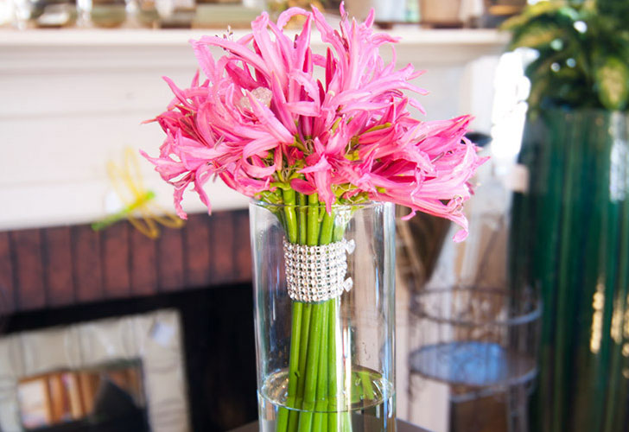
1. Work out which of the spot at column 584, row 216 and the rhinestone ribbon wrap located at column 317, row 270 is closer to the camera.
the rhinestone ribbon wrap located at column 317, row 270
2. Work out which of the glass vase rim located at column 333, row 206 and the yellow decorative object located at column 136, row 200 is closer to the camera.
the glass vase rim
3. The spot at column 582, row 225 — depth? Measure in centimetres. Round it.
184 centimetres
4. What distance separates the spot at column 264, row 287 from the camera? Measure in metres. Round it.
0.78 metres
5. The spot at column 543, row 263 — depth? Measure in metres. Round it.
1.91 metres
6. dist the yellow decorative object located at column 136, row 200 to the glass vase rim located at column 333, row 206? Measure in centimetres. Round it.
98 centimetres
